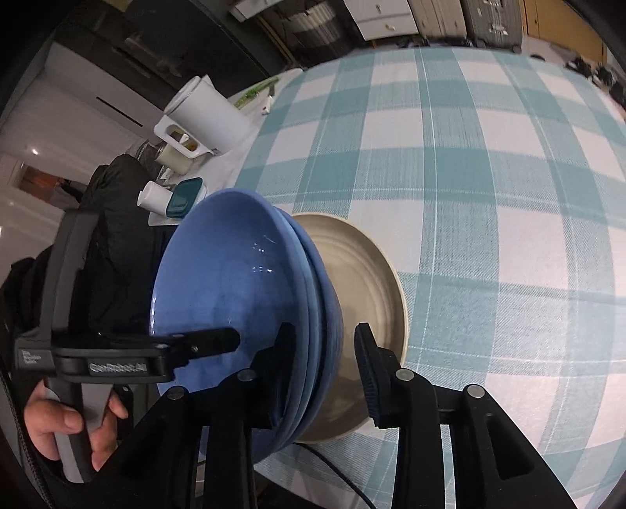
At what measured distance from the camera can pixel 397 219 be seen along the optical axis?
22.7 centimetres

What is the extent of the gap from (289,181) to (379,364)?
279 millimetres

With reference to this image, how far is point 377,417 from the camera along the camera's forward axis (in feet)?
0.216

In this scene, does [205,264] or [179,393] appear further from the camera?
[205,264]

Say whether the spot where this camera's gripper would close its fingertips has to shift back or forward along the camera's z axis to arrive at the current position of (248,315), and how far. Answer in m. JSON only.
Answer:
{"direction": "forward", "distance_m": 0.037}

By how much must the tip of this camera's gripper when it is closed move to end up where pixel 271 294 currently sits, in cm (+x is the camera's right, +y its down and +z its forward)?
(-3.7, -2.1, 3.2)

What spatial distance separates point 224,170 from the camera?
0.551 metres

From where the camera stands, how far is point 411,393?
66 millimetres

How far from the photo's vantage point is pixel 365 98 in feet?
0.954

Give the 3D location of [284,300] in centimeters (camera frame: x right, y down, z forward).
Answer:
(-2.6, 1.9, 15.5)

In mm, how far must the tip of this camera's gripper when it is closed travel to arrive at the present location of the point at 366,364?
44

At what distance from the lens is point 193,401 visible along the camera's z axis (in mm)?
66

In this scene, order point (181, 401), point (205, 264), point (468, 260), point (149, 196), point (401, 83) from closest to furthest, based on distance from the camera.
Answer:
1. point (181, 401)
2. point (205, 264)
3. point (468, 260)
4. point (401, 83)
5. point (149, 196)

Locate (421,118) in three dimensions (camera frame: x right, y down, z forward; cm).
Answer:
(12.3, -19.3, 24.2)

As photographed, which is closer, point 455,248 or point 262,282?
point 262,282

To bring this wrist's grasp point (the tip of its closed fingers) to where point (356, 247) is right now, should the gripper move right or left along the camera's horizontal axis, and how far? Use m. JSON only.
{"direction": "right", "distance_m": 0.026}

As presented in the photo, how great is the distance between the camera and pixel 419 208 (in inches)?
8.59

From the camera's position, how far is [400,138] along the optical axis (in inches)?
9.75

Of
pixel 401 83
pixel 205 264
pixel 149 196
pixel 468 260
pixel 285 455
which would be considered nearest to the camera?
pixel 205 264

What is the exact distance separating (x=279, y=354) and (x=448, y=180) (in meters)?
0.227

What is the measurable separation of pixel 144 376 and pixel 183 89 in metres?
0.694

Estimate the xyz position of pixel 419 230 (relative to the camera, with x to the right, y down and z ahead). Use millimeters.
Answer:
(91, -39, 214)

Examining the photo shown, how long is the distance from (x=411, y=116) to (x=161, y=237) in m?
1.298

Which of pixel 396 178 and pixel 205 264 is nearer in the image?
pixel 205 264

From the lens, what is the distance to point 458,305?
182mm

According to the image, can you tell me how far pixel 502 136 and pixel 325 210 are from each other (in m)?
0.236

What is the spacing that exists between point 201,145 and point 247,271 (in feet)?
1.946
